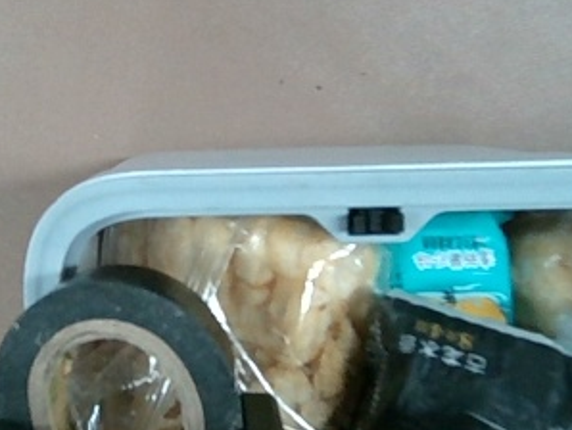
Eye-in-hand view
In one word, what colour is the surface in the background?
Brown
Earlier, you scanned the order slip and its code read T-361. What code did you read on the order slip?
T-361
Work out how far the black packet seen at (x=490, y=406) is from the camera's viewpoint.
approx. 6.0 inches
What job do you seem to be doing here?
Picking or placing items in a bin
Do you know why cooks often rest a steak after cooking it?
To keep it juicy
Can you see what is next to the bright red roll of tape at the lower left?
The roll of tape at the lower left is black, not red, and a clear bag of pale, puffy pieces is next to it.
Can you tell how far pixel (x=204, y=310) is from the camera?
approx. 5.6 inches
